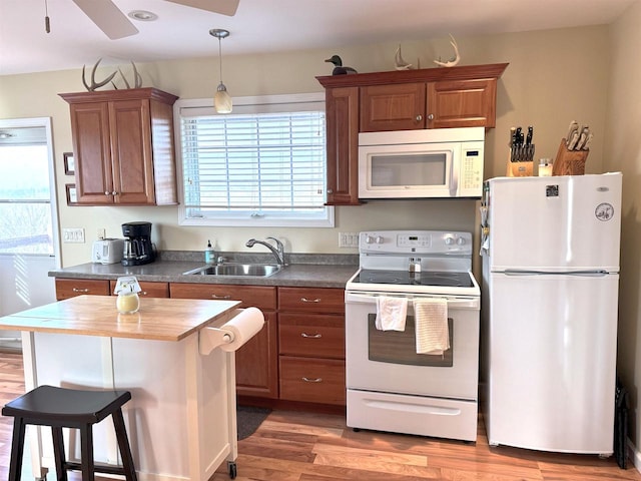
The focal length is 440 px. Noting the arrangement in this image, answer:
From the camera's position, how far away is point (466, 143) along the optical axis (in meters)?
2.66

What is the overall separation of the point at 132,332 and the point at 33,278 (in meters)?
2.99

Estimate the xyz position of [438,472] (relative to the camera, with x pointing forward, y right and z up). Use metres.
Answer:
(2.29, 0.61, -1.20)

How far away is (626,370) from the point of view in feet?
8.15

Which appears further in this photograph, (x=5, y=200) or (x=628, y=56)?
(x=5, y=200)

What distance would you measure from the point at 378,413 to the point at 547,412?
911 mm

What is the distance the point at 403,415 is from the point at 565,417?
85 cm

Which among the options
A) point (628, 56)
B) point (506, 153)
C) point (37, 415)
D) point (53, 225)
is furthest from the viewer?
point (53, 225)

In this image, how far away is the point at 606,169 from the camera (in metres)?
2.79

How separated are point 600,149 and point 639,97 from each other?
0.53m

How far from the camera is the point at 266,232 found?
341cm

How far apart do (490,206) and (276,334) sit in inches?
58.8

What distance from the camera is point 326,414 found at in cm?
290

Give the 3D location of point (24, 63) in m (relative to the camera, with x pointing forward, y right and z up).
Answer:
(3.47, -2.31, 1.38)

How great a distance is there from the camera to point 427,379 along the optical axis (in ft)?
8.27

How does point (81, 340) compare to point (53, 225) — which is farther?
point (53, 225)

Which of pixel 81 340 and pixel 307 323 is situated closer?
pixel 81 340

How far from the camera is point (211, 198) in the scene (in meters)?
3.53

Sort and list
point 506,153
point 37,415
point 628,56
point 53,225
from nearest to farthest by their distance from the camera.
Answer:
point 37,415 < point 628,56 < point 506,153 < point 53,225

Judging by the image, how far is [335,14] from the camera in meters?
2.57

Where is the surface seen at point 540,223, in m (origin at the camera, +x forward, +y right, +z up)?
(2.29, 1.14, 0.09)

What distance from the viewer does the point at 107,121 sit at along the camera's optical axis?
324 cm

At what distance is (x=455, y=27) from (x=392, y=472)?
2633 mm
